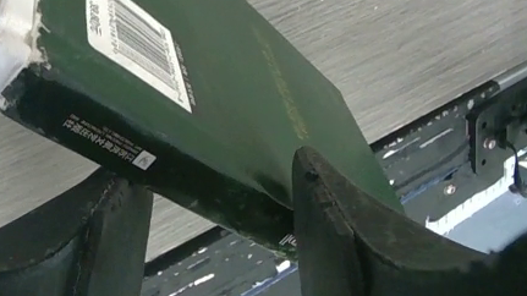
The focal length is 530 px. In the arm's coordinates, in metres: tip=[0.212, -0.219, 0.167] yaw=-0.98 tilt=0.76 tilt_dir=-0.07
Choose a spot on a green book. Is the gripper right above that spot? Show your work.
Green book: at (122, 53)
Where the gripper would land: (219, 150)
Gap right in the image ~ -0.031 m
Gap up in the image ~ 0.035 m
Image right, in the arm's axes = (cos(yaw), sin(yaw)) = (cos(-0.98), sin(-0.98)) = (0.557, -0.830)
Image up, in the arm's axes = (-sin(yaw), cos(yaw)) = (0.830, 0.557)
Move = gap right * image right + gap up * image up = -0.031 * (0.557, -0.830) + 0.035 * (0.830, 0.557) = (0.012, 0.045) m
New position = tip + move = (0.212, -0.219) + (0.012, 0.045) = (0.224, -0.174) m
Length of the move = sqrt(0.012**2 + 0.045**2) = 0.047 m
Lined up (within 0.02 m)? 0.047 >= 0.02, so no
